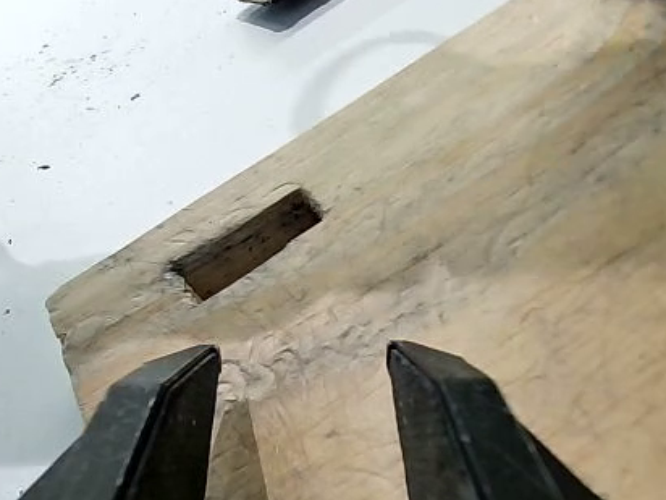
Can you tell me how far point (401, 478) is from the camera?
88 millimetres

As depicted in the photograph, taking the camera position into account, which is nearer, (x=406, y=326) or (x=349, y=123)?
(x=406, y=326)

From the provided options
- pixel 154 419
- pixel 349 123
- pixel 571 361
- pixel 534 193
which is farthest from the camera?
pixel 349 123

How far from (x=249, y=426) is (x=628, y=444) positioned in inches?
2.84

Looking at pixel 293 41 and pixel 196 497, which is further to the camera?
pixel 293 41

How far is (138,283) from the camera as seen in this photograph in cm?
13.7

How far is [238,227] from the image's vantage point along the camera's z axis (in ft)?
0.462

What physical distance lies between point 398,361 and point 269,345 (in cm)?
3.7

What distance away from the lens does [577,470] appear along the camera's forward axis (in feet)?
0.275

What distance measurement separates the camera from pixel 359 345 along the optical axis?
0.359ft

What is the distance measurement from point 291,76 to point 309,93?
1.5cm

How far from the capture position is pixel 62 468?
0.058 meters

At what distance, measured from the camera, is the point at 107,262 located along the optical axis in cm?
14.7

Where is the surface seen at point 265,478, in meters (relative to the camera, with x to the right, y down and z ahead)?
(-0.014, 0.046, 0.094)

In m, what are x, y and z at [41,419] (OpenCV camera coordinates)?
(-0.082, 0.047, 0.129)

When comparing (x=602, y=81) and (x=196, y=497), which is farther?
(x=602, y=81)

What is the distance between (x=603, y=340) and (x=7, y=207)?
22.2cm

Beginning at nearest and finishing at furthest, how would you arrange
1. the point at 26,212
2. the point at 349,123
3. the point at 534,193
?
the point at 534,193, the point at 349,123, the point at 26,212

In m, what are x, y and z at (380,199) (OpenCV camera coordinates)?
(0.013, -0.013, 0.136)

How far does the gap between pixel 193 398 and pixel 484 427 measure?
0.047m

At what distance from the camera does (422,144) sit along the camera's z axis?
14.5 cm

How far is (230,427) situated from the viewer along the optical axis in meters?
0.103

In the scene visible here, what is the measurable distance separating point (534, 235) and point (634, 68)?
0.061 metres
